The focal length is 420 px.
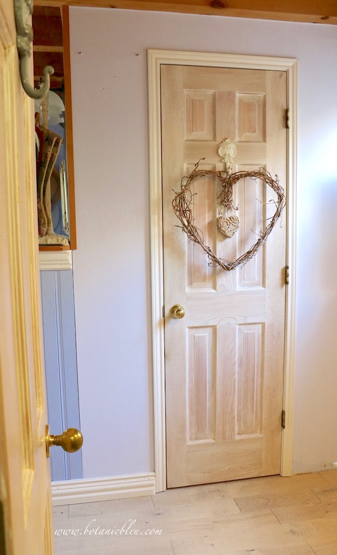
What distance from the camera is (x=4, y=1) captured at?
0.46 meters

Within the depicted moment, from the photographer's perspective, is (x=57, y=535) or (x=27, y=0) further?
(x=57, y=535)

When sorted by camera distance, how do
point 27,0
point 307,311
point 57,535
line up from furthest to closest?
point 307,311, point 57,535, point 27,0

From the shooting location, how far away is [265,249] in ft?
7.33

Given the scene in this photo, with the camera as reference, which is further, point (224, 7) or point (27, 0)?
point (224, 7)

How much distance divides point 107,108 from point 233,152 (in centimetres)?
66

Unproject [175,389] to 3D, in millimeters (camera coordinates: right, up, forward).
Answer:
(37, -598, 2230)

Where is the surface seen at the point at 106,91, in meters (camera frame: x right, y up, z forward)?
(-0.30, 0.89, 2.01)

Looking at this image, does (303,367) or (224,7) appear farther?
(303,367)

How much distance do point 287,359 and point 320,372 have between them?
22cm

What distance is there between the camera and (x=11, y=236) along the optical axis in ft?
1.75

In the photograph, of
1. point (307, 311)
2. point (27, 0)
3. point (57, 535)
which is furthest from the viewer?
point (307, 311)

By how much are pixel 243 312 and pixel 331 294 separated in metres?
0.52

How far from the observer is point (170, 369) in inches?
87.4

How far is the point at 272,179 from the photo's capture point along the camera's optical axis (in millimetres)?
2193

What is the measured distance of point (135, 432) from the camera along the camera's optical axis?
2.23m

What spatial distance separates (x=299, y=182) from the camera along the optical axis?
88.0 inches

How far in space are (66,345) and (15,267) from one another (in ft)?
5.37

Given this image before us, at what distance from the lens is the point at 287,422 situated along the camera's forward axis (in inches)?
93.1

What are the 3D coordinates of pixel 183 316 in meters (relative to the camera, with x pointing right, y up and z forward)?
(0.08, -0.20, 2.18)

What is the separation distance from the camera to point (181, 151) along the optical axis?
6.90ft

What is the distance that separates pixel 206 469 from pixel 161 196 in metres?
1.50

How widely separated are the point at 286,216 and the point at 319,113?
570 mm
